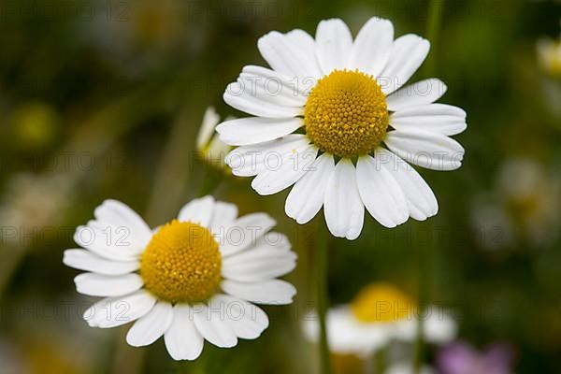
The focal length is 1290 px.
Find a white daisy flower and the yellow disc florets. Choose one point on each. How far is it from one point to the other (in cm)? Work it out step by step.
White daisy flower: pixel (342, 125), depth ≈ 12.6 cm
Yellow disc florets: pixel (346, 113), depth ≈ 12.7 cm
Difference across the image ≈ 0.1 cm
Depth difference = 12.7 − 12.6 = 0.1 cm
Total distance = √(difference across the image² + depth difference²) = √(0.1² + 0.1²) = 0.1 cm
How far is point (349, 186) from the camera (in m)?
0.125
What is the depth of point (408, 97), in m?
0.130
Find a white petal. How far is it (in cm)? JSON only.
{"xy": [256, 129], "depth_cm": 12.7}
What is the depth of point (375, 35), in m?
0.134
